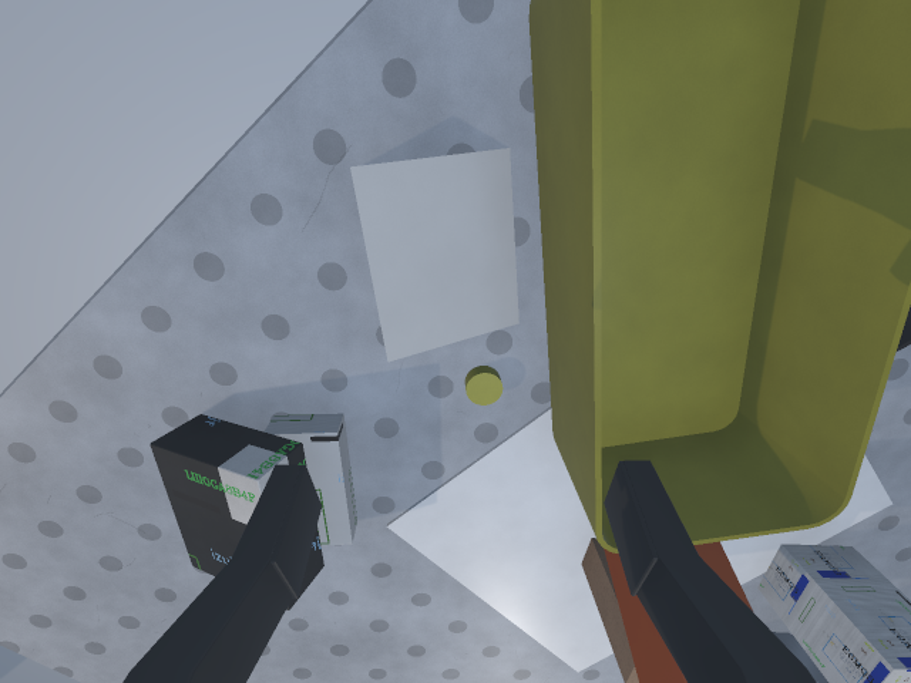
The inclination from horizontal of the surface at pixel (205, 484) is 25°.
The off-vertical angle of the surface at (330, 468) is 90°.
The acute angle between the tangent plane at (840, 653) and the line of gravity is 0°.
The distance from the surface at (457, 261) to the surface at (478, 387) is 87mm.
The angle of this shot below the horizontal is 66°.
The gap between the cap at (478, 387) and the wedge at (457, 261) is 27mm.
